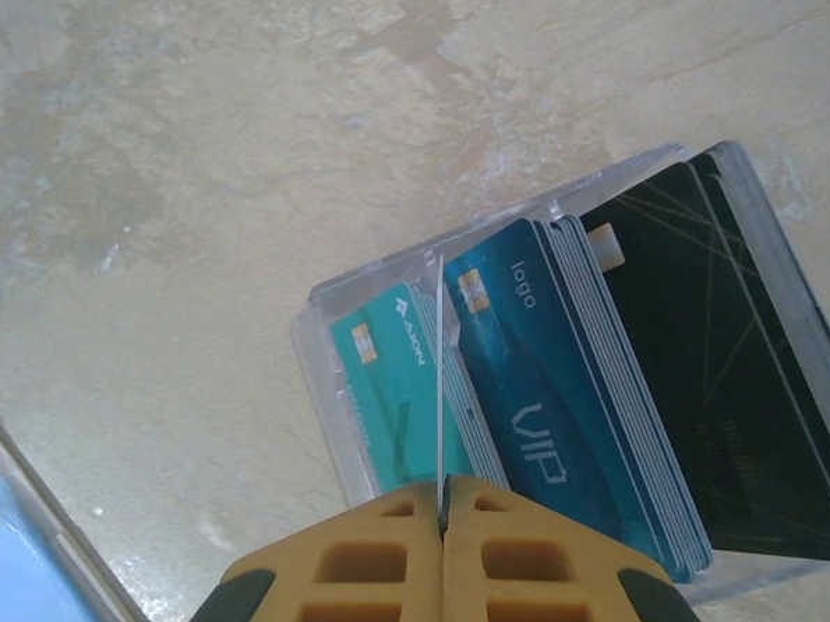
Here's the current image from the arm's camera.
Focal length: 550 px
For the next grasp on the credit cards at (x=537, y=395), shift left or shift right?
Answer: right
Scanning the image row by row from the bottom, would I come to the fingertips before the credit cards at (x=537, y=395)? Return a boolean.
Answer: true
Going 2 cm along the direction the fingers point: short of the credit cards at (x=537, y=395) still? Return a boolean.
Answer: true
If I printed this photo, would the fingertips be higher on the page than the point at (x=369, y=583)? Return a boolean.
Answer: true
